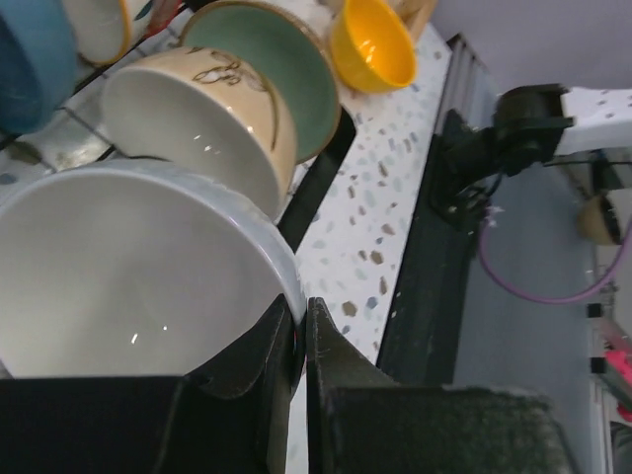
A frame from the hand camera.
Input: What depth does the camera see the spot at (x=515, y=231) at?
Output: about 63.8 cm
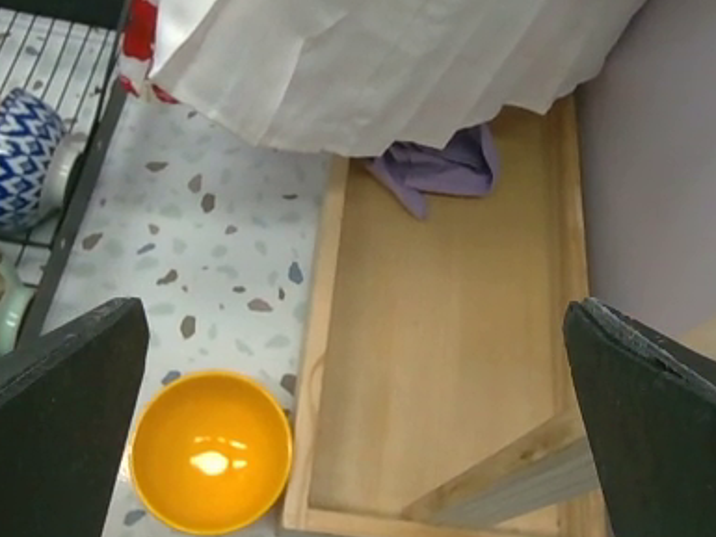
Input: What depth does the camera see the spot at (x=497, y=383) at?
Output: about 63.2 cm
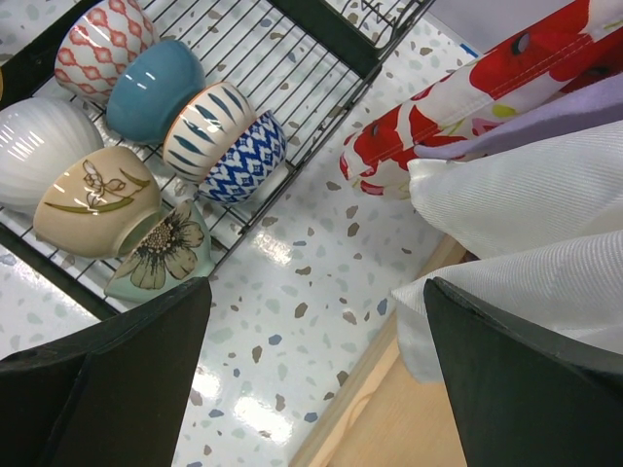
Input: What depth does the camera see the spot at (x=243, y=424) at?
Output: about 43.5 cm
